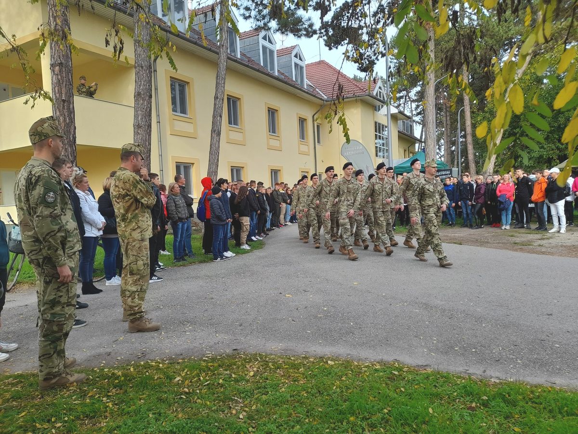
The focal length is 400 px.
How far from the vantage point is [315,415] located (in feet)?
9.89

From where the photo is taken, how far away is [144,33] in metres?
11.5

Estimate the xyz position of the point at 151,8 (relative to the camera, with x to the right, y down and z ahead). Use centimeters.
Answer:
(-606, -922, 1766)

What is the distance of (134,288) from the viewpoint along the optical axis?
5000 millimetres

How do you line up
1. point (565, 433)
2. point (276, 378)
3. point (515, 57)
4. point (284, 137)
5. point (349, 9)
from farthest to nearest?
point (284, 137), point (349, 9), point (276, 378), point (565, 433), point (515, 57)

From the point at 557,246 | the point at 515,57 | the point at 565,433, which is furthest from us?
the point at 557,246

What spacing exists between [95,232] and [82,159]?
11.5 m

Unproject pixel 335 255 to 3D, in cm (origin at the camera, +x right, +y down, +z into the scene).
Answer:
(126, 104, 1070)

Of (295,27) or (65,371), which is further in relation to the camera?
(295,27)

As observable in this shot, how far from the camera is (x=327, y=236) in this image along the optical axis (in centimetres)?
1152

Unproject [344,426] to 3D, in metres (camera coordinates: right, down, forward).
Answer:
(0.40, 1.50, 2.87)

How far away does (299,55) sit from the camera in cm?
2972

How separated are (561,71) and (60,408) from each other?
3879 mm

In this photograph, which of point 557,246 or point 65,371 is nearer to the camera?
point 65,371

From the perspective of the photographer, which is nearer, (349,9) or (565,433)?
(565,433)

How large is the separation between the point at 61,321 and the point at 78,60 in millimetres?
15139

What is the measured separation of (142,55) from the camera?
11445mm

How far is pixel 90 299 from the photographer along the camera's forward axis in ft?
22.2

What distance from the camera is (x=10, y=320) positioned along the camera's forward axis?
5.88 meters

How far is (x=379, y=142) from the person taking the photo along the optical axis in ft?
119

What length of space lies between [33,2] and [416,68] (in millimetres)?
5805

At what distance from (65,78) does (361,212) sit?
320 inches

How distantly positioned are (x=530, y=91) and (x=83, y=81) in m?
15.2
